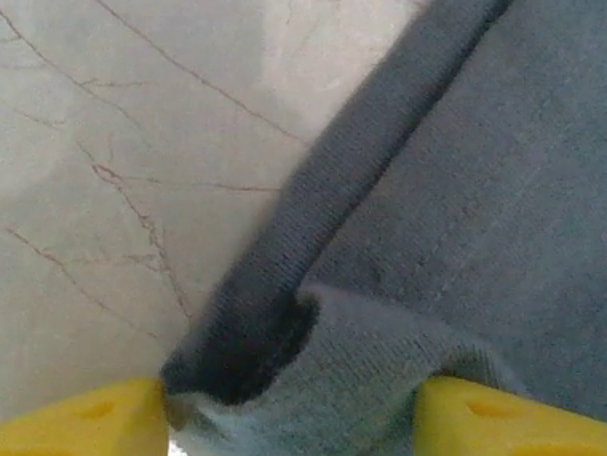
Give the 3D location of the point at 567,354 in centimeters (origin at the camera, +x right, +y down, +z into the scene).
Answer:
(4.3, 2.1, 10.6)

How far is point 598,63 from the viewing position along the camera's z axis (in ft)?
0.32

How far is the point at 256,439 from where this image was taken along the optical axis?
3.43 inches

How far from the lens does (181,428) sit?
3.82 inches

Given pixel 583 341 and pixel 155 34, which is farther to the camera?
pixel 583 341

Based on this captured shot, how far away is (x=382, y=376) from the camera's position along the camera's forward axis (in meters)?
0.09

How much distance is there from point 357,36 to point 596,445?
0.06 m

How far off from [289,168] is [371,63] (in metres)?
0.02

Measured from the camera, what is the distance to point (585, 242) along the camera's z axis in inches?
3.98

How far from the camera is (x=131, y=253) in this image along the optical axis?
0.09 meters

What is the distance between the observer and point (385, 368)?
86mm

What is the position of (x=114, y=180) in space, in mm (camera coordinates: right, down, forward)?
(-26, -7, 86)

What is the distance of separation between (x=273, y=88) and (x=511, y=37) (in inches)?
1.45

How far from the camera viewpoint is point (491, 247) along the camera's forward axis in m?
0.10

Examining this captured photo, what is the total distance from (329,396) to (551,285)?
41mm

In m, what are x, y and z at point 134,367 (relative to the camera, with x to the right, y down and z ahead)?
(-0.025, 0.020, 0.094)

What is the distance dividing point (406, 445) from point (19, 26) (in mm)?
80

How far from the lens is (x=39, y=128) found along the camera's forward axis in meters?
0.08

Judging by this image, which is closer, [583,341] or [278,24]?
[278,24]

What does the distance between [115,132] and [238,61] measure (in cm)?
1.9
